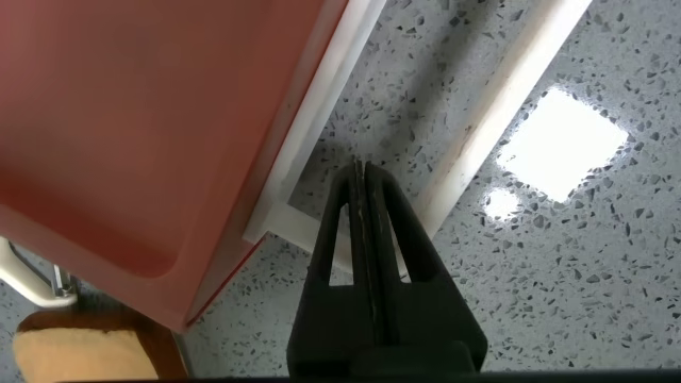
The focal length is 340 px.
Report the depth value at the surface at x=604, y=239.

0.143 metres.

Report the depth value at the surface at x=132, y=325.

0.166 metres.

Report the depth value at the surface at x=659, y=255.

0.142 metres.

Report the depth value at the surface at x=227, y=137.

0.074 metres.

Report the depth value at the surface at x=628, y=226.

0.141 metres.

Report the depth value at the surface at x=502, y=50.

0.131 metres.

